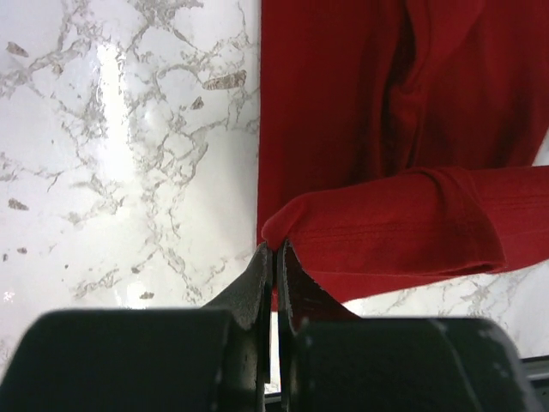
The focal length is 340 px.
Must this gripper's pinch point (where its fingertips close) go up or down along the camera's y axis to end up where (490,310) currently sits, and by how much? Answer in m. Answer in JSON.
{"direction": "down", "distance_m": 0.092}

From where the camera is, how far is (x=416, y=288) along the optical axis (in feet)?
1.041

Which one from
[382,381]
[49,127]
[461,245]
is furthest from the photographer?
[49,127]

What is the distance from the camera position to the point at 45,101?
0.182 meters

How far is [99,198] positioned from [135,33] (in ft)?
0.333

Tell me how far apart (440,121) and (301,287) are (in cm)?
19.0

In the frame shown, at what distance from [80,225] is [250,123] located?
0.427 feet

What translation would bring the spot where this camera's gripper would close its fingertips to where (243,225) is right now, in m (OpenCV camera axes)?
(-0.025, -0.006, 0.096)

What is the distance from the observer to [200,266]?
0.832 ft

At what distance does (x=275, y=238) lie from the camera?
14.5 cm

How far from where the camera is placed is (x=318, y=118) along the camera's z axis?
0.213 metres

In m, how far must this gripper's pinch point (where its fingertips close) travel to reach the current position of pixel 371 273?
0.049

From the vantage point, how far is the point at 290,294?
8.8 centimetres

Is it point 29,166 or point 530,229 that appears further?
point 29,166

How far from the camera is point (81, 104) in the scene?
187 mm

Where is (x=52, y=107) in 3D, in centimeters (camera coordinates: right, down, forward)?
(-12.5, -5.5, 18.4)

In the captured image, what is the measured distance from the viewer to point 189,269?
0.829 ft

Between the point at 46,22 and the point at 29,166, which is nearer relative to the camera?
the point at 46,22

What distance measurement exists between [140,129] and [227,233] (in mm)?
92

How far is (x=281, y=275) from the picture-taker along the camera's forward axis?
10.5 centimetres

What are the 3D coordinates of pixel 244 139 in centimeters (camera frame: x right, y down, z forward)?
(-2.2, -4.4, 21.6)

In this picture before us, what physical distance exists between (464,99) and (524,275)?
0.225 m

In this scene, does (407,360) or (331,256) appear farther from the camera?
(331,256)

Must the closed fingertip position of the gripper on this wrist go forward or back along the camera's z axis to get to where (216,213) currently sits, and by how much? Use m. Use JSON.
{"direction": "forward", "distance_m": 0.087}

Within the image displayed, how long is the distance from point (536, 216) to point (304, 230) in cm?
12.2

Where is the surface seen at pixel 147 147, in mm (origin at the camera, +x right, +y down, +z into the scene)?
(-81, -37, 205)

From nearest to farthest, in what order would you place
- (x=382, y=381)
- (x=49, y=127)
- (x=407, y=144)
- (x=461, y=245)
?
(x=382, y=381) < (x=461, y=245) < (x=49, y=127) < (x=407, y=144)
